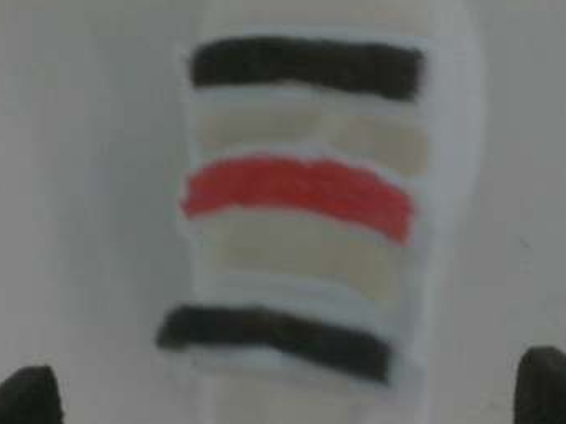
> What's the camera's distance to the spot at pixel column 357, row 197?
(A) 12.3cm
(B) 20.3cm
A
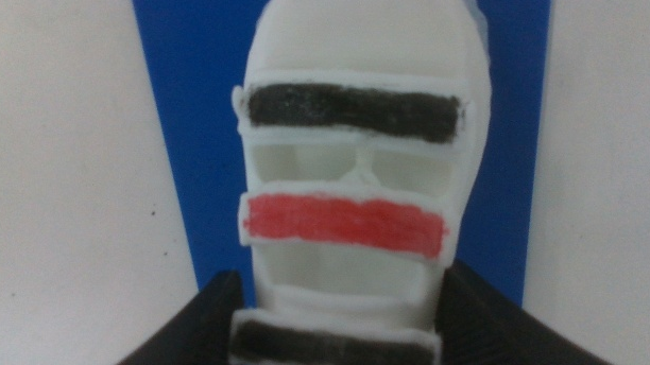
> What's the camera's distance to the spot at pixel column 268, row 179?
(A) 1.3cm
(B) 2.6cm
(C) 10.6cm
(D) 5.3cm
C
